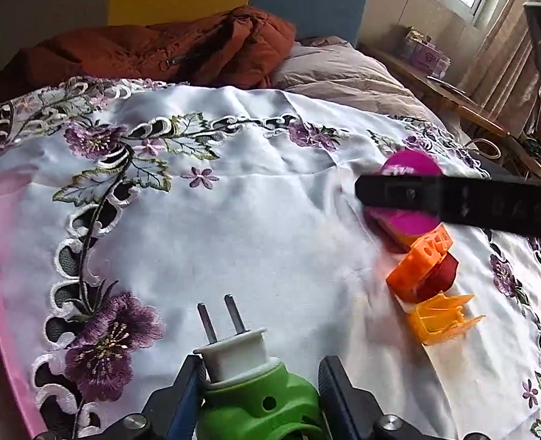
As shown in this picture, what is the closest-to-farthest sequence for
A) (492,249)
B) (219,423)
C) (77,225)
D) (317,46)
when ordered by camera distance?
(219,423) → (77,225) → (492,249) → (317,46)

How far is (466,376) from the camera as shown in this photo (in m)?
0.173

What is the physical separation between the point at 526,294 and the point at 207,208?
1.208 feet

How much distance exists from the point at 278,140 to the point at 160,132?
0.391ft

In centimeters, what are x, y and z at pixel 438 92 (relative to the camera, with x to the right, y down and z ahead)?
(52.8, -43.2, 83.0)

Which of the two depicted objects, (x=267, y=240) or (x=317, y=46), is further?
(x=317, y=46)

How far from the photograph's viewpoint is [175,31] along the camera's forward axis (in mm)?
598

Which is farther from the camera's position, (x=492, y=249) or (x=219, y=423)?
(x=492, y=249)

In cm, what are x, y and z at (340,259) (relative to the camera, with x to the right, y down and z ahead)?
(5.1, 2.7, 22.0)

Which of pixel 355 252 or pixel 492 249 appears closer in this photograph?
pixel 355 252

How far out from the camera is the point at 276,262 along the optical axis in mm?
201

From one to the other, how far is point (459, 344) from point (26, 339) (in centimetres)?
29.1

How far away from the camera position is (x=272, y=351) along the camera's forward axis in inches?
6.09

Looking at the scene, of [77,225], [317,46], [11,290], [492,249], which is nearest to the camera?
[11,290]

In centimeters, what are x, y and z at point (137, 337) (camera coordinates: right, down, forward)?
(-6.8, 5.7, 13.8)

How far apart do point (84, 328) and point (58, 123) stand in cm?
23.9

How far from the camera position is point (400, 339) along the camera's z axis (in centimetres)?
18.1

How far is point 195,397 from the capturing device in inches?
3.55

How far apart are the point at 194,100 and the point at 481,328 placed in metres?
0.381

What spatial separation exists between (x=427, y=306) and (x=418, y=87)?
0.940 metres

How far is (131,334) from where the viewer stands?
13.9 centimetres

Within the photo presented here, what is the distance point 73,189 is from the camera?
0.205m

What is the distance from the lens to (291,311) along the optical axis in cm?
17.7
